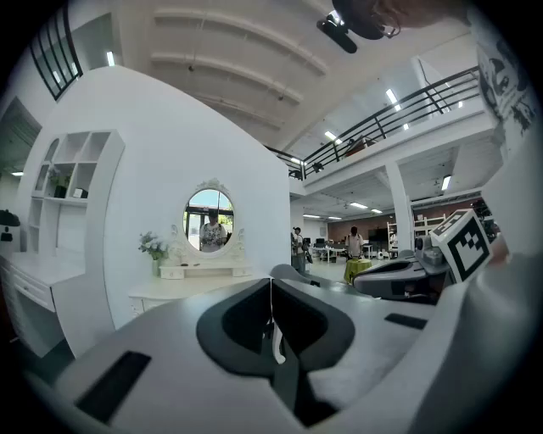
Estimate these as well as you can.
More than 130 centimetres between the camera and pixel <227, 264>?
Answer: No.
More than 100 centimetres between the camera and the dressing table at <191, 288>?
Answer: No.
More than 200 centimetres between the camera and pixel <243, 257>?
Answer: No.
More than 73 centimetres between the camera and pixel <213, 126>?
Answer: Yes.
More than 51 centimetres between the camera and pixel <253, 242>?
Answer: Yes.
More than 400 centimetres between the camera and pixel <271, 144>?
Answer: Yes.
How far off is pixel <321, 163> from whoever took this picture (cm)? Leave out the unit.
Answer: 357.0
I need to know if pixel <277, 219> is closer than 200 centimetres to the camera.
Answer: Yes.
